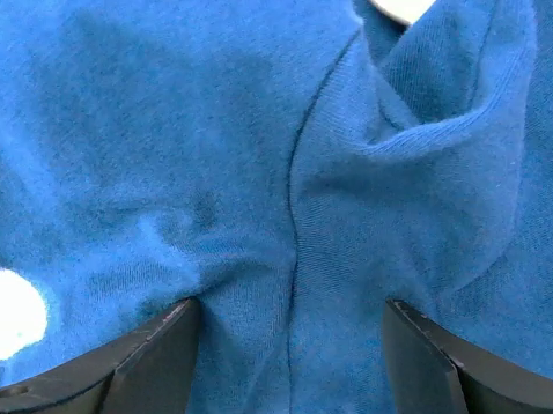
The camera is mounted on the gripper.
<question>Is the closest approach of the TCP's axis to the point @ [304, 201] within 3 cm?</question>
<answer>no</answer>
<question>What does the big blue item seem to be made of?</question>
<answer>It seems to be made of soft knitted fabric.</answer>
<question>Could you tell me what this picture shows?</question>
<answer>A close-up of rumpled blue fabric with a seam running down it, with two dark gripper fingers reaching in from the bottom corners.</answer>
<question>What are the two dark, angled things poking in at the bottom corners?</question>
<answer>Gripper fingers</answer>
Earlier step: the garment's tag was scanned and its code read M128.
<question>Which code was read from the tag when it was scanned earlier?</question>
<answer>M128</answer>
